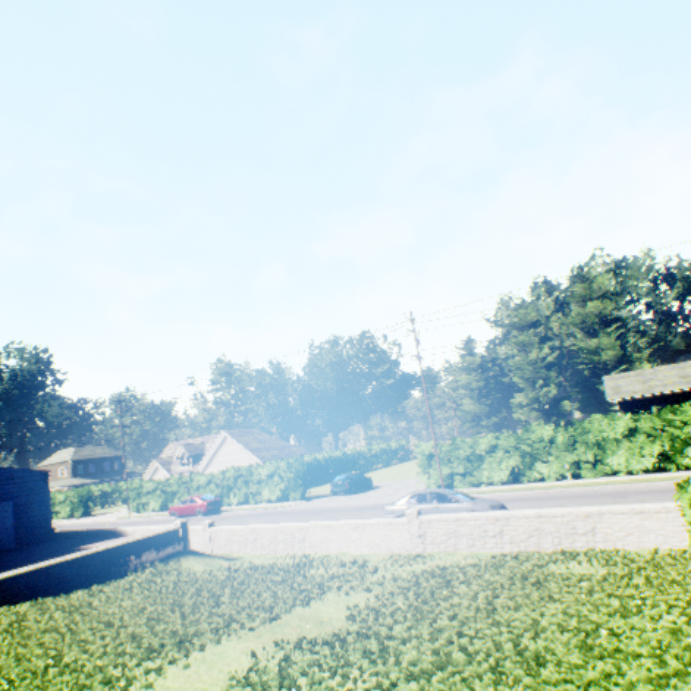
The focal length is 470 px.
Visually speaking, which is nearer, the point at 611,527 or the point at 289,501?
the point at 611,527

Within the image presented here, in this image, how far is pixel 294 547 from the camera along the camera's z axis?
18.2 metres

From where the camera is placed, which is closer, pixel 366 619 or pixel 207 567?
pixel 366 619

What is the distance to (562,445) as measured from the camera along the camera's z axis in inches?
1139

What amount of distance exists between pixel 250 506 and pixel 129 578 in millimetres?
23955

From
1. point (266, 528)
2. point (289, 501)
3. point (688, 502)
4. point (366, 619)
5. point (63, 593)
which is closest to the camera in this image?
point (366, 619)

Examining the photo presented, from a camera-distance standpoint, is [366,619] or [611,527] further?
[611,527]

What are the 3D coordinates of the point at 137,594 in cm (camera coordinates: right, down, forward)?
(-580, 700, 1194)

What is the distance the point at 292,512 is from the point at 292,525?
43.2 ft

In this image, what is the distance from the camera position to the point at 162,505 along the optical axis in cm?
4436

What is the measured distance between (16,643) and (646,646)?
10154 millimetres

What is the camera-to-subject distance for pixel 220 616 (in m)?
8.69

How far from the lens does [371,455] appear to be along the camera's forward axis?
6677cm

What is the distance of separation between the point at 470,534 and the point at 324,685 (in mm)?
10992

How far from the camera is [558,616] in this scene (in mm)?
7381

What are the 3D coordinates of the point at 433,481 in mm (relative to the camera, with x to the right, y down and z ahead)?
(5817, 9609, 31989)

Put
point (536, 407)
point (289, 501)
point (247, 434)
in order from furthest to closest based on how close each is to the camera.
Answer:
point (536, 407) > point (247, 434) > point (289, 501)

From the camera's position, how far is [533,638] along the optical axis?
21.9 feet

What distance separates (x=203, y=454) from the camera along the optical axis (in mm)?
57512

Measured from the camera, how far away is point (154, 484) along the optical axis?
4514 cm

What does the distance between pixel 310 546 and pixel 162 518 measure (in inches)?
1037

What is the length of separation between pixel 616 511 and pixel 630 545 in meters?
0.93

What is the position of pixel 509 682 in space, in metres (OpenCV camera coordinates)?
(1.92, 4.05, 5.45)
